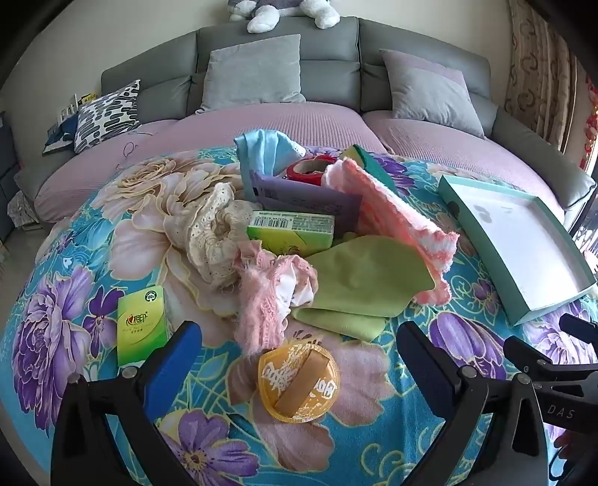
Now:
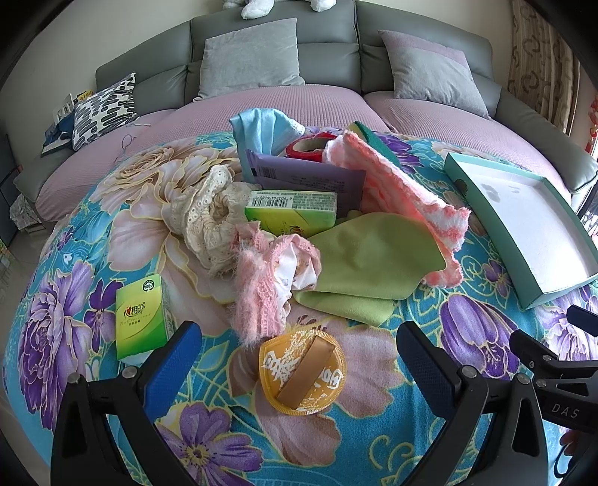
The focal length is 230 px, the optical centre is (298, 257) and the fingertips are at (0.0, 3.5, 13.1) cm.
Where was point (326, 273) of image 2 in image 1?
[322, 291]
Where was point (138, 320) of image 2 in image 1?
[140, 328]
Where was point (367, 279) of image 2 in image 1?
[361, 297]
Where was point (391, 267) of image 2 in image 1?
[384, 287]
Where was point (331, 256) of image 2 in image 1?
[327, 276]
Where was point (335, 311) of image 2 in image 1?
[329, 327]
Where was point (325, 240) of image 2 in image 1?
[322, 261]
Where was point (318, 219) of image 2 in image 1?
[317, 240]
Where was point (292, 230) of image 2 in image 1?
[291, 250]
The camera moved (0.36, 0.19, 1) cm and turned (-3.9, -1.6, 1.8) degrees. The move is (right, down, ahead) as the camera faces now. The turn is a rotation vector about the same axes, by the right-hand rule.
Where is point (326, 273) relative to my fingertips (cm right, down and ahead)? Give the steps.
Match in image 1: (322, 291)
Lens distortion: small
With the camera's turn undone = (322, 291) rotated by (3.9, 1.6, -1.8) degrees = (329, 274)
Disparity in x = 329 - 326 = 3 px, too small to triangulate
Estimated depth ≈ 15.7 cm
Right of the camera = (x - centre x) · depth / focal length = (326 - 298) · 15.7 / 230 = 1.9 cm
Down from the camera = (y - centre y) · depth / focal length = (273 - 257) · 15.7 / 230 = 1.1 cm
From the fingertips = (right, down, depth) - fingertips = (1.9, 1.1, 15.7) - (0.0, 3.5, 13.1) = (1.9, -2.4, 2.6) cm
If I closed now, would that point be between the fingertips? no
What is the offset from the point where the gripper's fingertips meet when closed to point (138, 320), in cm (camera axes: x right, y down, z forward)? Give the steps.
Match in image 1: (140, 328)
Lens distortion: too large to triangulate
Estimated depth ≈ 13.1 cm
Right of the camera ≈ -11.4 cm
Down from the camera ≈ 4.5 cm
From the fingertips = (right, down, depth) - fingertips = (-11.4, 4.5, 13.1) - (0.0, 3.5, 13.1) = (-11.4, 1.0, 0.0) cm
If I closed now, would that point be between the fingertips? no
